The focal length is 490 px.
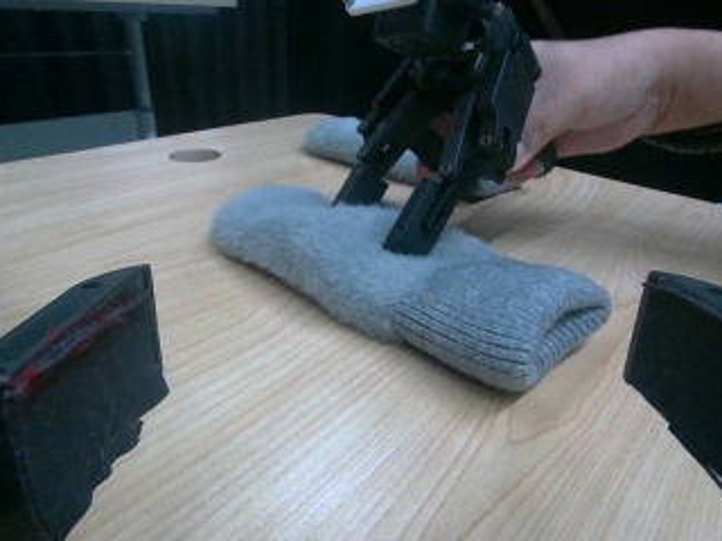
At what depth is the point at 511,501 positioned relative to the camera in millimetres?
153

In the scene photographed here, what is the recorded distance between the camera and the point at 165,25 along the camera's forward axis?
1264mm

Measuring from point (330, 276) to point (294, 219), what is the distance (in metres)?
0.041

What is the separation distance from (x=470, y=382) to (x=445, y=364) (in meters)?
0.014

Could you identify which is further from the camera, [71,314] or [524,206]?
[524,206]

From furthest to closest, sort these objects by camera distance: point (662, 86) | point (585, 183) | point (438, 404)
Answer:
point (585, 183) > point (662, 86) > point (438, 404)

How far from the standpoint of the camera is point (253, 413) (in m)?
0.180

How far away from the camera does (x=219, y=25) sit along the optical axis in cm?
128.6

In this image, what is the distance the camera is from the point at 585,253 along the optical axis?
1.057 ft

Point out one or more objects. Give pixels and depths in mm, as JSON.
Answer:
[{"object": "mitten", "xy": [411, 271], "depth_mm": 230}]

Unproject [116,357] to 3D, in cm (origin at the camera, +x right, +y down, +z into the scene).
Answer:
(-3.7, 1.3, 7.3)

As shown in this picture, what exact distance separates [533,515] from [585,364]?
8.9 centimetres

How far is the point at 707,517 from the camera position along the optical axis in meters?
0.153

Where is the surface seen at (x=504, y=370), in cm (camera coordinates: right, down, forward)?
(5.2, 3.7, 18.0)

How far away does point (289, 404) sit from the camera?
186mm

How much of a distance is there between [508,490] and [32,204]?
36.4 cm

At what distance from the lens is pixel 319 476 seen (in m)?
0.157

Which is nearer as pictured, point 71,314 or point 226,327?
point 71,314
